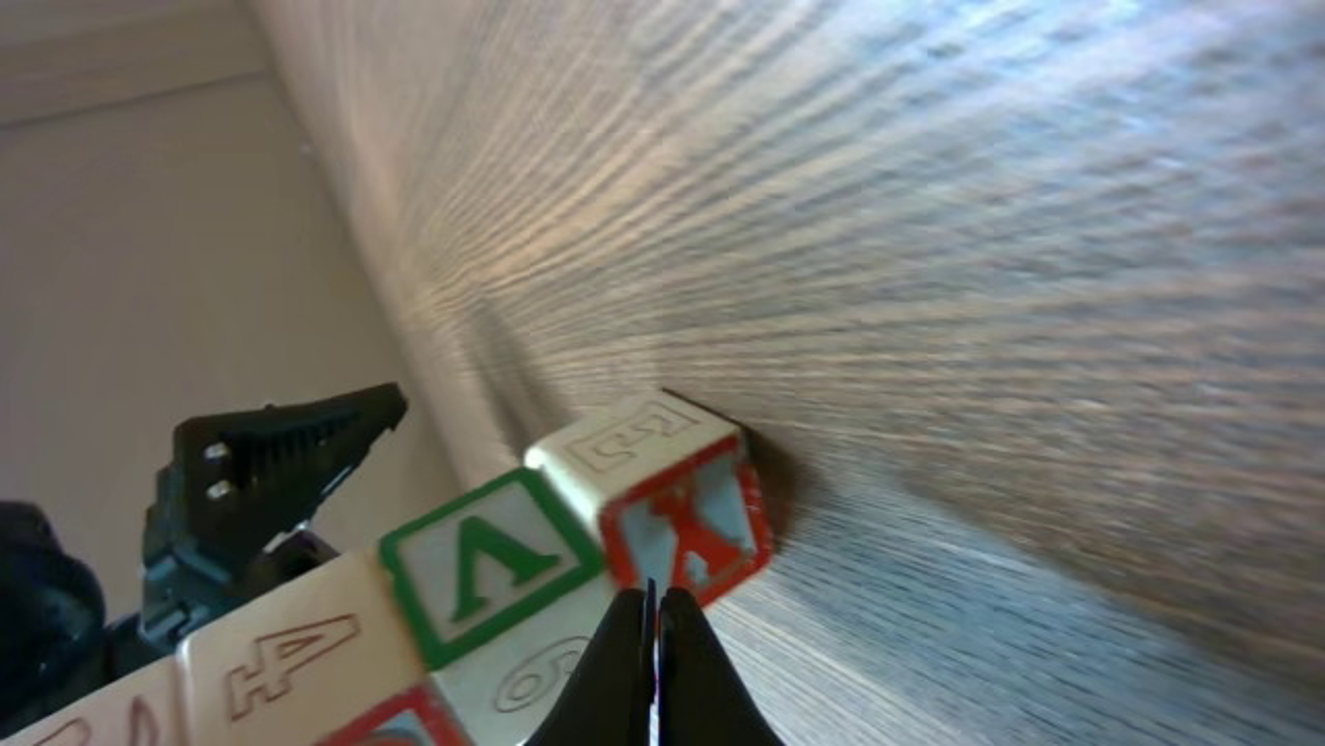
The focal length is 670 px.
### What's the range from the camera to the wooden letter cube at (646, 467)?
about 109 millimeters

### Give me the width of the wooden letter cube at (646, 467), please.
about 29 millimeters

